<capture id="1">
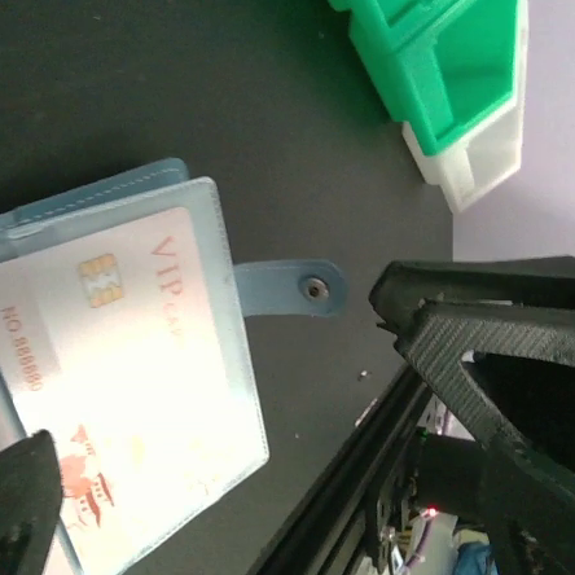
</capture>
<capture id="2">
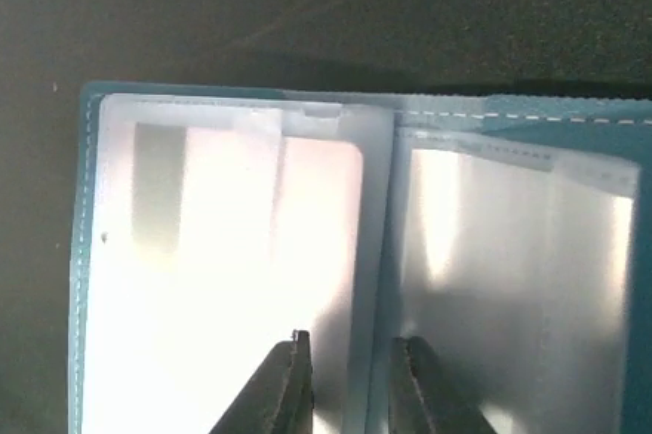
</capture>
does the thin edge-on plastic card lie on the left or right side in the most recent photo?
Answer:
right
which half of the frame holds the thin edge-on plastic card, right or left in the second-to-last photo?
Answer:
left
